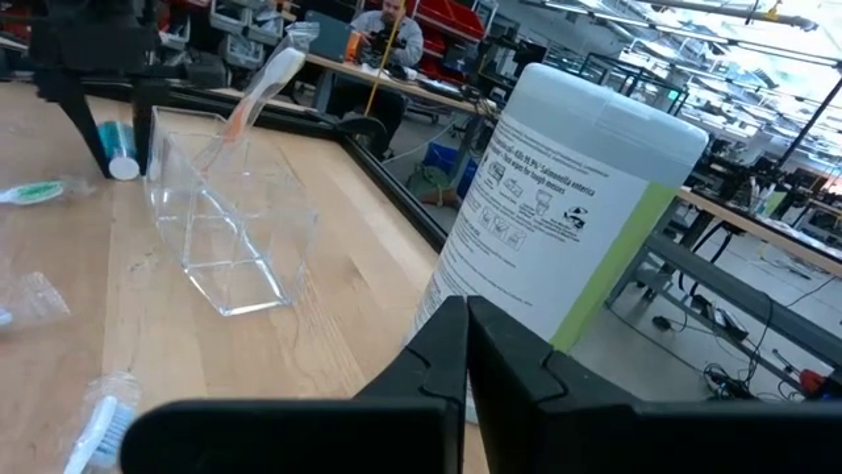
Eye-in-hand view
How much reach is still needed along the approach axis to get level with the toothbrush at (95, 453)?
It's 39 mm.
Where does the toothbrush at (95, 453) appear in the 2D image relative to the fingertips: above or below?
In the 2D image, the toothbrush at (95, 453) is below the fingertips.
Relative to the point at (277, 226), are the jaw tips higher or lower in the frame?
The jaw tips are lower in the frame.
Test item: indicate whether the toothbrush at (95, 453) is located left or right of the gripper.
Going by the photo, left.
